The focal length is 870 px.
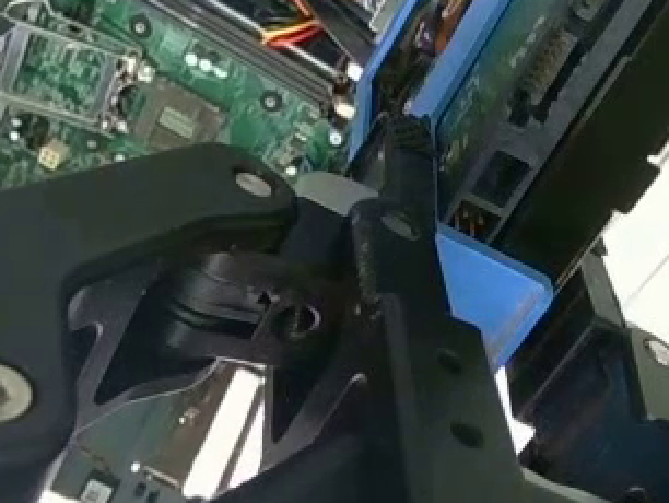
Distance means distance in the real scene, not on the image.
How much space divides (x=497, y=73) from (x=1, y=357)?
8.7cm

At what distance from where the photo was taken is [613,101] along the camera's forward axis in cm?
11.5

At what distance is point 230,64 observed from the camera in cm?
45.5

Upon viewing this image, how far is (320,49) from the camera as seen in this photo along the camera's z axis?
41.6cm

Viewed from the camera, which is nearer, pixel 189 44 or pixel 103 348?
pixel 103 348

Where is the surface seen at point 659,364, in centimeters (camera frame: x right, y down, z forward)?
(4.5, 1.6, 11.6)

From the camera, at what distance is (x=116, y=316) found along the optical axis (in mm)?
98

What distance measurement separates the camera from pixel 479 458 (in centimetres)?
7.6

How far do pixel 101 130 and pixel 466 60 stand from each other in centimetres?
36.4

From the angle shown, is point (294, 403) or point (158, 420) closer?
point (294, 403)

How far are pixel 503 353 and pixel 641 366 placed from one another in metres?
0.02

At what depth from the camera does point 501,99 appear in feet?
0.41

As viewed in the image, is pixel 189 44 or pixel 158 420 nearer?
pixel 189 44

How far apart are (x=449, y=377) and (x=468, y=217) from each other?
47 mm

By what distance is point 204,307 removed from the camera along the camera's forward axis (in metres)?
0.11

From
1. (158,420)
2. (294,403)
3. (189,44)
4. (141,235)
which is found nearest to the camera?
(141,235)

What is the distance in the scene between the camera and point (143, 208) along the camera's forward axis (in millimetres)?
96

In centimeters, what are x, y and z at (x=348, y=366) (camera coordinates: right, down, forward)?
(0.2, 1.3, 9.9)

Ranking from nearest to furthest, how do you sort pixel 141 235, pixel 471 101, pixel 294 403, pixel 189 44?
pixel 141 235 < pixel 294 403 < pixel 471 101 < pixel 189 44

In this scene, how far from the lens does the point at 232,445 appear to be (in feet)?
1.63

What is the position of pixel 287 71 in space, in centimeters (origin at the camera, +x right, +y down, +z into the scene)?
(-2.3, -9.1, 44.5)

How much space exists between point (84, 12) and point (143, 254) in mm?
392

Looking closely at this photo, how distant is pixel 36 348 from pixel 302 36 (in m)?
0.32
